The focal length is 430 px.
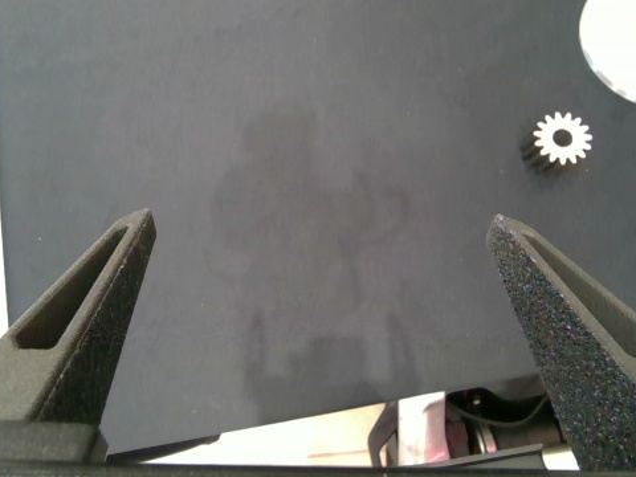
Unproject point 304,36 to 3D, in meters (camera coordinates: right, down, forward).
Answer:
(-0.013, -0.184, 0.391)

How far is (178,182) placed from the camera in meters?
0.37

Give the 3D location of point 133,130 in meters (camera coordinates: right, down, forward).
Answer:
(-0.167, -0.098, 0.376)

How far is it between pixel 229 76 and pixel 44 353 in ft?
1.17

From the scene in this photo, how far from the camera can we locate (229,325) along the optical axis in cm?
34.8

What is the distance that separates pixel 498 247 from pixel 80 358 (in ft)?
0.35

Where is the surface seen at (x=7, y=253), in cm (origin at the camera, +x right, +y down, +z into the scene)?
(-27.4, 1.3, 35.8)

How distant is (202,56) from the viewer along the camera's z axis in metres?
0.39

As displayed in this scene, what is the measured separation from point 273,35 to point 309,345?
27.8 cm

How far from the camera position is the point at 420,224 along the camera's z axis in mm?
361

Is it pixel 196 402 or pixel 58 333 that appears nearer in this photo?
pixel 58 333

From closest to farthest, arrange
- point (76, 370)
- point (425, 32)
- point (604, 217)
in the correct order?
1. point (76, 370)
2. point (604, 217)
3. point (425, 32)

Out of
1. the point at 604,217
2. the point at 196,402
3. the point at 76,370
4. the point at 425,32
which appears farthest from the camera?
the point at 425,32

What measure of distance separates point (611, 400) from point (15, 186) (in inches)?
17.41

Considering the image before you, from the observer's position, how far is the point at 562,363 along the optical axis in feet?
0.31

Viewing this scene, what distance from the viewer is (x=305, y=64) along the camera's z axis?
38.6cm

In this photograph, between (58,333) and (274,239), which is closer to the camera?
(58,333)

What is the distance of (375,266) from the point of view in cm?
35.6

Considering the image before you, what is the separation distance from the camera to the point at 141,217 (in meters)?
0.11

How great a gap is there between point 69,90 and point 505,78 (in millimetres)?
393

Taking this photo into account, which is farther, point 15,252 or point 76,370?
point 15,252

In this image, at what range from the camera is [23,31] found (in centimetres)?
39.4

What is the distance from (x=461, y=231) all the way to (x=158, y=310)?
25.9 centimetres
